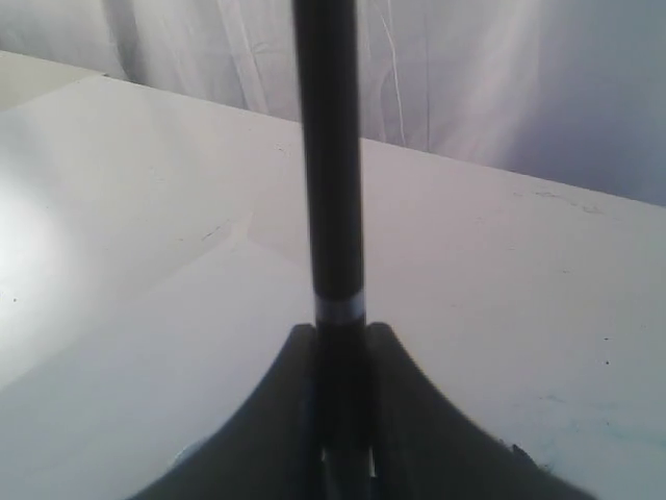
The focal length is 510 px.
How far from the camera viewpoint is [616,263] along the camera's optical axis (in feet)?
1.475

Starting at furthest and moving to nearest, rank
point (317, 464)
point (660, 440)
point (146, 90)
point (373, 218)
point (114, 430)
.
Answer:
point (146, 90)
point (373, 218)
point (114, 430)
point (660, 440)
point (317, 464)

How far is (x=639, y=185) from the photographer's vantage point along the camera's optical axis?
1.876ft

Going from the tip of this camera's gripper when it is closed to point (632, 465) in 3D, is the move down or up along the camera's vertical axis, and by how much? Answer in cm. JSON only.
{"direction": "down", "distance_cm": 10.9}

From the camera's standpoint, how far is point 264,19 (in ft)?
2.821

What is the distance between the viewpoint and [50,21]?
149.4cm

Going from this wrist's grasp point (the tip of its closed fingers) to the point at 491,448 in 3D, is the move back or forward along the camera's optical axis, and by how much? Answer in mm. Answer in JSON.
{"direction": "back", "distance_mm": 51}

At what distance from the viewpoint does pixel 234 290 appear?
0.496 meters

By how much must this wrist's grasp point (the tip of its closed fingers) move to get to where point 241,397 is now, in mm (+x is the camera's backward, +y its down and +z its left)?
(-272, 95, 70)

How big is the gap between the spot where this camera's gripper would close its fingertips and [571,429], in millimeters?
280

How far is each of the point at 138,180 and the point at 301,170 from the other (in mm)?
233

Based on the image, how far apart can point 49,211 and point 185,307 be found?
319mm

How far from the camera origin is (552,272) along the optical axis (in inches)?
17.79

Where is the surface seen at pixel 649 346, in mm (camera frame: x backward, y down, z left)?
(-376, 86, -230)

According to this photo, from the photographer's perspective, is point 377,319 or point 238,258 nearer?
point 377,319

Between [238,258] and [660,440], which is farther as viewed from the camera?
[238,258]

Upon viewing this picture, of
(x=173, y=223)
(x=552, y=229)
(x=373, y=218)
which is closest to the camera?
(x=552, y=229)

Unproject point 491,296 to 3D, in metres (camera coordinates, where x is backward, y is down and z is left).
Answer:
(-0.440, 0.059, -0.136)

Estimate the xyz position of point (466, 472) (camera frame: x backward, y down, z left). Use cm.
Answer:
(-6.3, 3.0, -1.6)

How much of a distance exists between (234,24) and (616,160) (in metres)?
0.665

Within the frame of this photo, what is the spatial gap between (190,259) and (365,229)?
0.189 metres

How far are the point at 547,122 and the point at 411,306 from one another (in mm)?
310

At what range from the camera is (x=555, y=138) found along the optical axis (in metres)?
0.608

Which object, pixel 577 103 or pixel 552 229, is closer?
pixel 552 229

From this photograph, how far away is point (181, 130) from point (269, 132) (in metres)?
0.160

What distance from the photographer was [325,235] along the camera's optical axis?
8.8 cm

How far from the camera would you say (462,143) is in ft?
2.353
